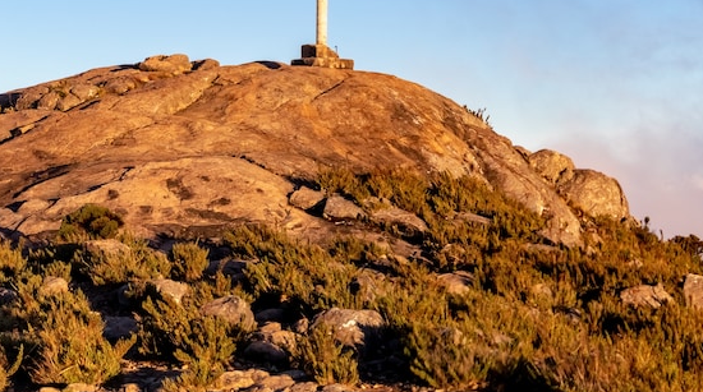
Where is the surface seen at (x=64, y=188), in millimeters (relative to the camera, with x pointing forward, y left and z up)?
(15496, 5446, 158)

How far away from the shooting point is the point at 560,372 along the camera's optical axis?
7.14 meters

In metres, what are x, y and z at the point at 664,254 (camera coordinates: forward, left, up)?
(17.22, -6.64, -1.24)

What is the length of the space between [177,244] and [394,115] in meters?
9.19

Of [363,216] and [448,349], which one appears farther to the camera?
[363,216]

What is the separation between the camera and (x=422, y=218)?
15137mm

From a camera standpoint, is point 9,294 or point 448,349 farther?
point 9,294

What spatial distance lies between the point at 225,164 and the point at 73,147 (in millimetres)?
4062

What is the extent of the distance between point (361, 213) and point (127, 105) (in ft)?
26.8

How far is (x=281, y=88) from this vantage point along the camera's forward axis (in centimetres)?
2072

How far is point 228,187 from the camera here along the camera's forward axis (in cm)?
1538

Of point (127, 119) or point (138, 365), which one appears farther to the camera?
point (127, 119)

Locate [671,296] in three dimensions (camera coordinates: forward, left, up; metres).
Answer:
(12.87, -5.07, -1.59)

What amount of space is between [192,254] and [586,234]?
29.5 feet

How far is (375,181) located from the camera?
1603 centimetres

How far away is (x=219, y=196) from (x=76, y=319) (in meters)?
6.36

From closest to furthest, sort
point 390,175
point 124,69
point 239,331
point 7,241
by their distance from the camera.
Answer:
point 239,331 → point 7,241 → point 390,175 → point 124,69

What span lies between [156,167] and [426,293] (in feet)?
25.1

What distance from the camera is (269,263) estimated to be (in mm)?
11193

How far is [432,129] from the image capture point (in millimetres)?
20325

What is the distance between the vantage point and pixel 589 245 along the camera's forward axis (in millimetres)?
15802

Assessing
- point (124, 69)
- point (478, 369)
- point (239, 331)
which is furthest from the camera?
point (124, 69)

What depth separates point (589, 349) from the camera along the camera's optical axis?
796 cm
